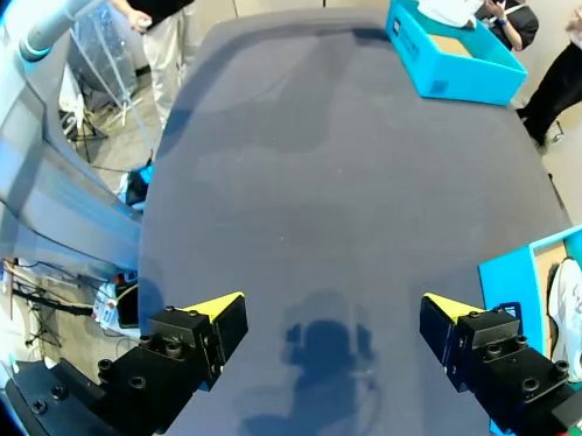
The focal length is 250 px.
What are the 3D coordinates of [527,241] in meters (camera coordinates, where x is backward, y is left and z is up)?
(-0.328, -0.479, -0.058)

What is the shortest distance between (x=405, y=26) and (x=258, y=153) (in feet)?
1.695

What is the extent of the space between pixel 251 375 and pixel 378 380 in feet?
0.661

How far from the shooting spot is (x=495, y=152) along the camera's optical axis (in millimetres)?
405

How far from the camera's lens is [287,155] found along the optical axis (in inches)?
18.17

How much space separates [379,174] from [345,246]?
0.150 m

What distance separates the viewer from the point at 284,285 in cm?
38.2

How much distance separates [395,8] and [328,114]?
43.7cm

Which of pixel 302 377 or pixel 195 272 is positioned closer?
pixel 302 377

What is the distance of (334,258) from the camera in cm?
38.5

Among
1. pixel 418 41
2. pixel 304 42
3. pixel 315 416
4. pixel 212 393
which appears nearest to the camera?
pixel 315 416

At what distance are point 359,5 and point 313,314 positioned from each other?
1860mm

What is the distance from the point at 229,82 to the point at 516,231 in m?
0.772

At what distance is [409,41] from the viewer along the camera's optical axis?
1.485 feet

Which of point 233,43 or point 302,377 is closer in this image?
point 302,377

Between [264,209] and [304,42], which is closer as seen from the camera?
[264,209]

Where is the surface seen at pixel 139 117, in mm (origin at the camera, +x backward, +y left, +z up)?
(-1740, 1382, 844)

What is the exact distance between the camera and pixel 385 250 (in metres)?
0.377

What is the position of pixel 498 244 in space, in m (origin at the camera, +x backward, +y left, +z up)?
(-0.342, -0.388, -0.056)

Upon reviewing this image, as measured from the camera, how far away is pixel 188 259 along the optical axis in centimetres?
41.8

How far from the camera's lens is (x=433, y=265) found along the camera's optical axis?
0.355 meters

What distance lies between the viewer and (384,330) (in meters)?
0.334

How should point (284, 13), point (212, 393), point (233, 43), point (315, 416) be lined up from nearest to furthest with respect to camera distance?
point (315, 416), point (212, 393), point (233, 43), point (284, 13)
